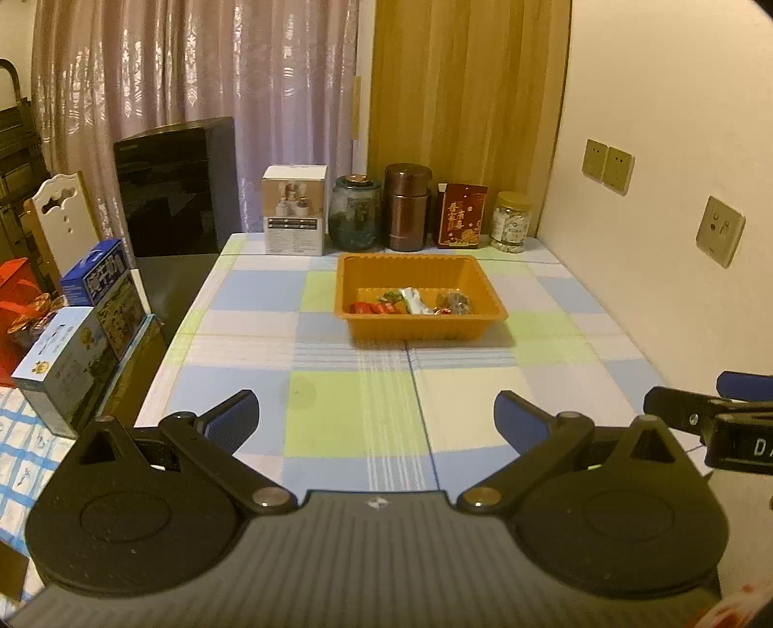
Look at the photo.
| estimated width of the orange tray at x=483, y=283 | 10.9 inches |
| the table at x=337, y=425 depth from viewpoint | 17.2 inches |
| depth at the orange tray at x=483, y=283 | 24.8 inches |
